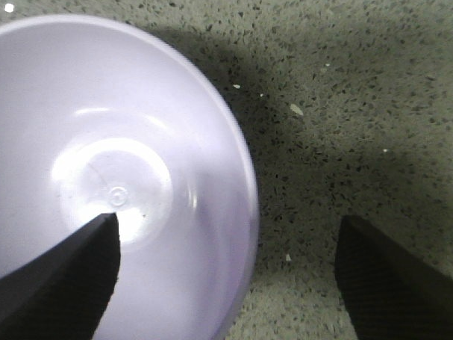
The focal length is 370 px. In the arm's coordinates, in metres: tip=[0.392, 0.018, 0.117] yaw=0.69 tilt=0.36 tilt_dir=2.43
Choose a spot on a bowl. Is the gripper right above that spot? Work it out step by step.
Bowl: at (110, 125)
Spot straight below the gripper: (231, 238)
Offset right in the image ~ -0.058 m
Offset up in the image ~ 0.039 m
Image right, in the arm's axes = (cos(yaw), sin(yaw)) = (cos(0.69), sin(0.69)) = (0.771, 0.637)
Image up, in the arm's axes = (-sin(yaw), cos(yaw)) = (-0.637, 0.771)
Move = offset right * image right + offset up * image up = -0.058 * (0.771, 0.637) + 0.039 * (-0.637, 0.771) = (-0.070, -0.007) m
Target = tip + move = (0.392, 0.018) + (-0.070, -0.007) = (0.322, 0.011) m
Distance to move = sqrt((-0.070)**2 + (-0.007)**2) = 0.070 m
Lined up (within 0.02 m)? 0.070 >= 0.02, so no
